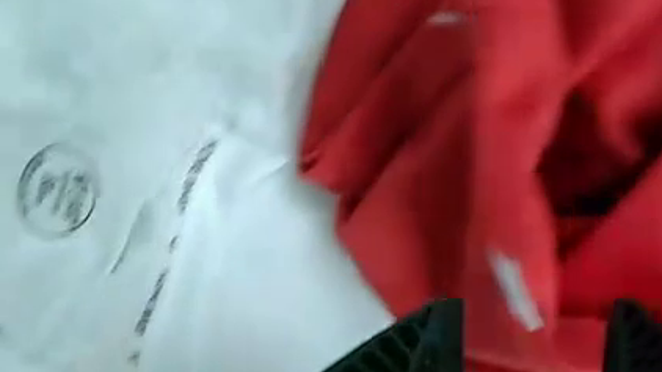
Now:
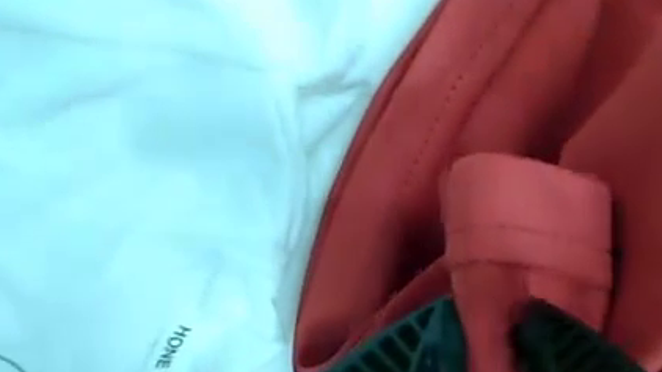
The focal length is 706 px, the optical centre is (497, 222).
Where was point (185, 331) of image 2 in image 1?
[213, 144]
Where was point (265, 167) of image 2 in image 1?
[279, 0]
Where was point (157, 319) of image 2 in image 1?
[192, 130]
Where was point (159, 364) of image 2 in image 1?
[191, 170]
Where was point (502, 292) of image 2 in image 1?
[454, 75]
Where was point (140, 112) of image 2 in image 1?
out of view
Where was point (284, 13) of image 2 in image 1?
out of view
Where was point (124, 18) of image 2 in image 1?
out of view
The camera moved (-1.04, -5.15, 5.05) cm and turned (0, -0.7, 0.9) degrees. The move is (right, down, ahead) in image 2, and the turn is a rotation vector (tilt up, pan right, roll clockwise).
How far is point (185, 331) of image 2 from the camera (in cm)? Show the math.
In image 1: (213, 144)
Lens distortion: small
Corrected for the turn = (213, 144) rotated by (0, 0.7, -0.9) degrees = (222, 149)
Disparity in y = 149 − 331 = -182 px
Pixels from centre = 149 − 222 = -73 px
Depth = (focal length × move down − pixels from centre × move ahead) ÷ disparity = (706 × (-5.15) − (-73) × 5.05) ÷ (-182) = (-3635.9 − (-368.65)) ÷ (-182) = -3267.25 ÷ (-182) = 18.0 cm
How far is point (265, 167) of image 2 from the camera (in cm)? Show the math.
In image 1: (279, 0)
Lens distortion: small
Corrected for the turn = (279, 0) rotated by (0, 0.7, -0.9) degrees = (285, 4)
Disparity in y = 4 − 167 = -163 px
Pixels from centre = 4 − 222 = -218 px
Depth = (focal length × move down − pixels from centre × move ahead) ÷ disparity = (706 × (-5.15) − (-218) × 5.05) ÷ (-163) = (-3635.9 − (-1100.9)) ÷ (-163) = -2535 ÷ (-163) = 15.6 cm
